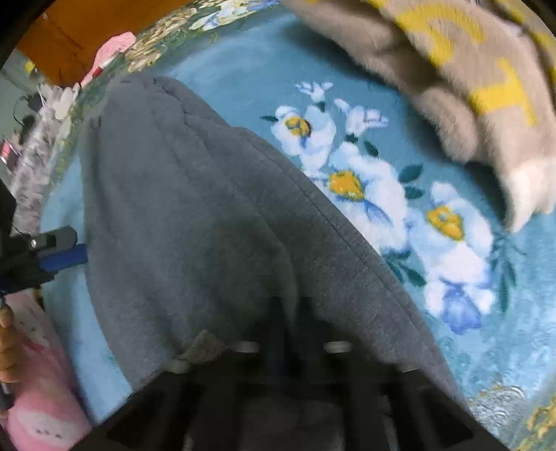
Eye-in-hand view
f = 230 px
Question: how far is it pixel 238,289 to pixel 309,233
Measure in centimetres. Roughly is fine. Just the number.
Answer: 5

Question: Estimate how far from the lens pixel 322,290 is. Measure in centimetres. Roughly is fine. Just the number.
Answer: 12

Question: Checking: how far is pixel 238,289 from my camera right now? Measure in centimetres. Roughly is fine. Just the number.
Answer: 12

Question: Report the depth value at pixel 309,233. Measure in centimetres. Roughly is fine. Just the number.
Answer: 13

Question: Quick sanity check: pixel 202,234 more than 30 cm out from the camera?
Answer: No.

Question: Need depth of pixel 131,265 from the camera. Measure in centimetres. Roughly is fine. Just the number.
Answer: 14

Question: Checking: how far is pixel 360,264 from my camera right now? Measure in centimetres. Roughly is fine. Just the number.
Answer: 12

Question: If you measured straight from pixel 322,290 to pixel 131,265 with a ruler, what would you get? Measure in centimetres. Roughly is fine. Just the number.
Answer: 13

